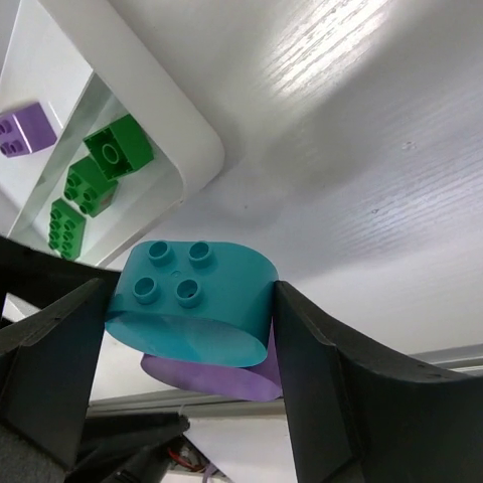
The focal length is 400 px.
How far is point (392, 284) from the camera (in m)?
0.224
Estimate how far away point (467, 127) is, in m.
0.161
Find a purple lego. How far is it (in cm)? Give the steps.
Pixel: (24, 131)
Opposite edges: (13, 111), (30, 153)
Size in pixels = √((30 − 13)² + (153 − 111)²) = 45 px
Real size ≈ 3.2 cm
Depth = focal length × real size ÷ size in pixels = 400 × 3.2 ÷ 45 = 28.4 cm
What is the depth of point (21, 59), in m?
0.274
